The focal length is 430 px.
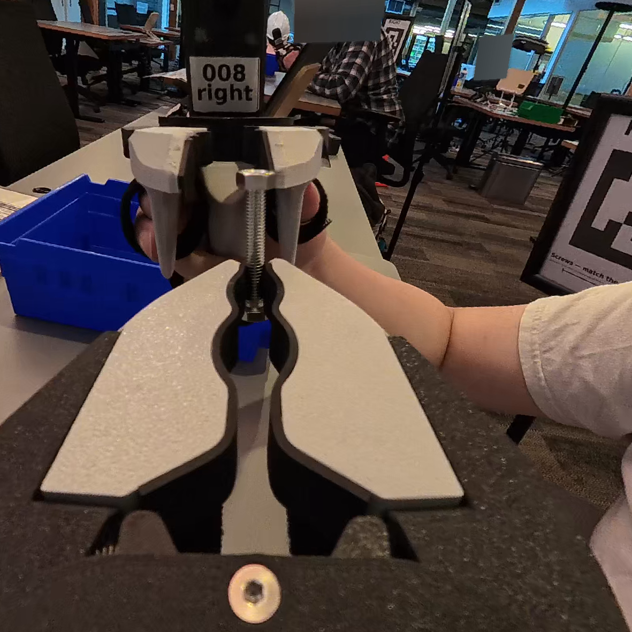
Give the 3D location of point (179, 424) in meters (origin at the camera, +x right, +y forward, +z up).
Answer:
(-0.025, 0.073, -0.018)

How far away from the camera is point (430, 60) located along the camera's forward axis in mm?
2307

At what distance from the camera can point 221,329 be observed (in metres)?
0.095

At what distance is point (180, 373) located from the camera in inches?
3.24

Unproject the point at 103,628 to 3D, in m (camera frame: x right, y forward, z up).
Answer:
(-0.024, 0.045, -0.033)

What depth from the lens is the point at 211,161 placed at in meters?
0.196

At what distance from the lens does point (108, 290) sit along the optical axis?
40.1cm

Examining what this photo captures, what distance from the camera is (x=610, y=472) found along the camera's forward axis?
1562 mm

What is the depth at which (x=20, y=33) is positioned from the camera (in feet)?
3.403

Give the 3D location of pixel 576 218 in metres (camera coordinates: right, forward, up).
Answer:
(0.393, 0.735, 0.158)

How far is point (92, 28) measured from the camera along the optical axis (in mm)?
3770

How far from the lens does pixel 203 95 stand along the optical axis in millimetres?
232
